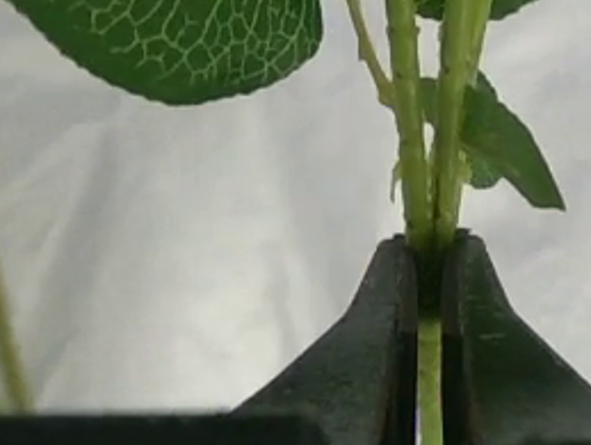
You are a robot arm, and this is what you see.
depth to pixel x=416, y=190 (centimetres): 13
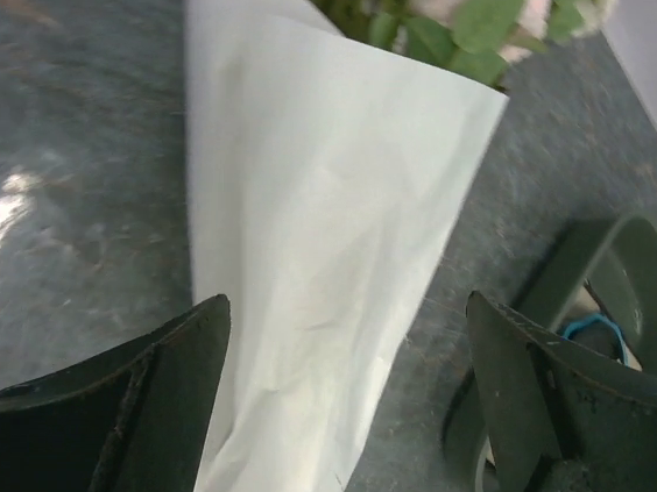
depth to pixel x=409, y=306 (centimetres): 31
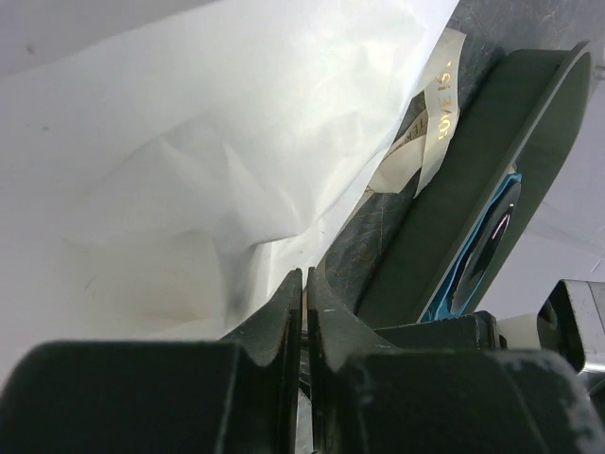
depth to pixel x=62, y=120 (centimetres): 12
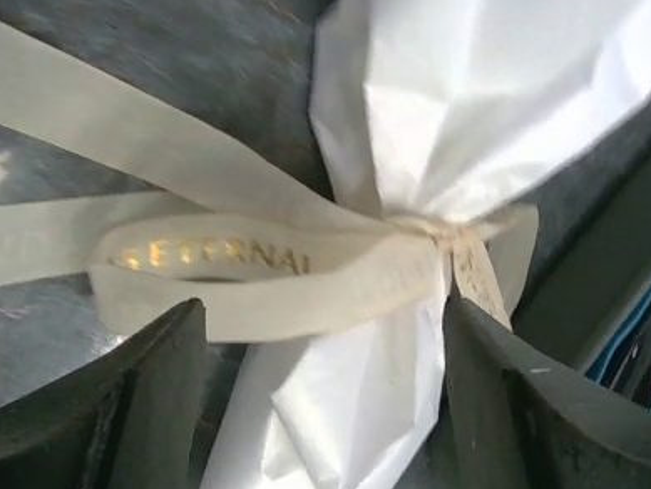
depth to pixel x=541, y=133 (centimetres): 22
